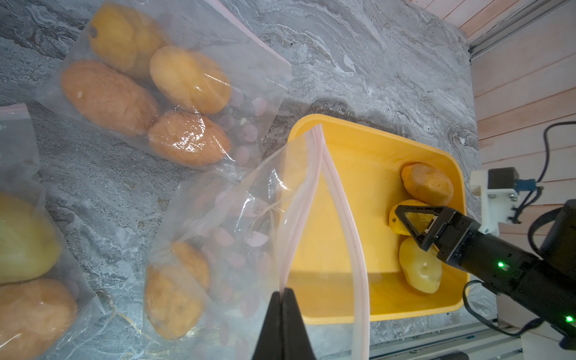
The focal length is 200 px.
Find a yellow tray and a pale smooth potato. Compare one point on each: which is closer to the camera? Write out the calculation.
Yellow tray: pixel (370, 154), depth: about 36.7 cm
Pale smooth potato: pixel (117, 104), depth: about 20.2 cm
Compare the depths: 20.2 < 36.7
Answer: pale smooth potato
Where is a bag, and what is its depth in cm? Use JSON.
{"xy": [166, 78], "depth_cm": 20.4}
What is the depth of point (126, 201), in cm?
24.2
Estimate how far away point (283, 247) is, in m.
0.100
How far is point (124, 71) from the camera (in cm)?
21.6
